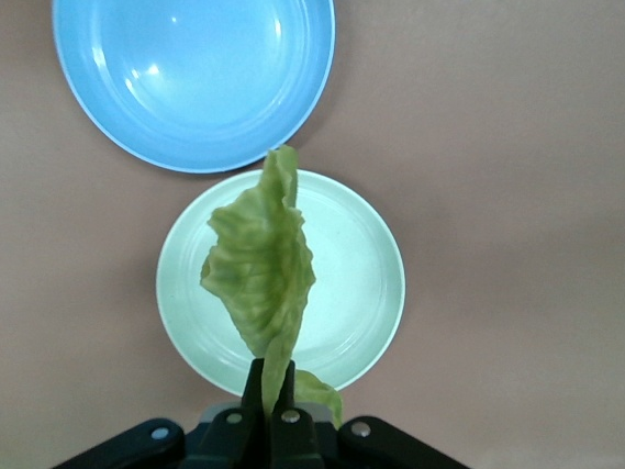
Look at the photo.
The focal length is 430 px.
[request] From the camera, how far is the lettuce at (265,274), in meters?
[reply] Somewhere near 0.139 m.
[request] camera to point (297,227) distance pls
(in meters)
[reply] The depth is 0.136 m.
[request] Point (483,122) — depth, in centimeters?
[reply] Point (483,122) sits about 33.7 cm away.
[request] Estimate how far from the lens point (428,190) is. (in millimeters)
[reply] About 350 mm.
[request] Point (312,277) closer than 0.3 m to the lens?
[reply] Yes
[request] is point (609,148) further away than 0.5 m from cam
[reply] No
